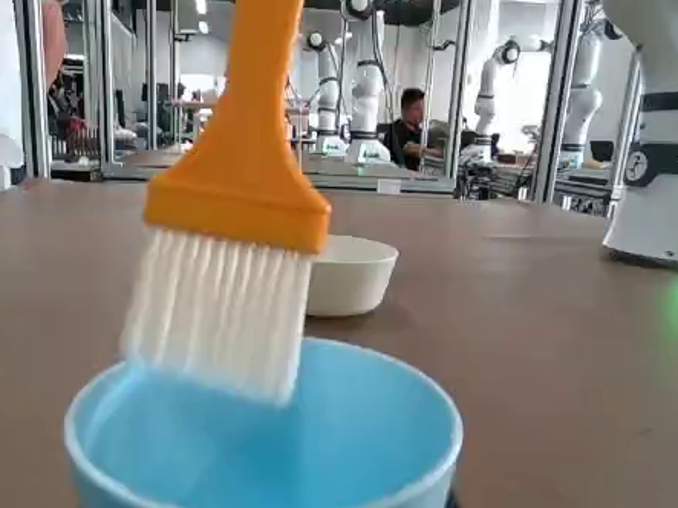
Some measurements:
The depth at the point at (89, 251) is 0.630 m.
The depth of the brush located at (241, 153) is 0.124 m.
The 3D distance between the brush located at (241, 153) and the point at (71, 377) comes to 0.248 m.
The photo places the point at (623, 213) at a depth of 0.797 m.
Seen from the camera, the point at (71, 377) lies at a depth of 0.317 m.
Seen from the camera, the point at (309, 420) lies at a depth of 0.151 m.
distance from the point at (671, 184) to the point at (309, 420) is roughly 0.735 m
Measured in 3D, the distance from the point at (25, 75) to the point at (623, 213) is 1.173 m.
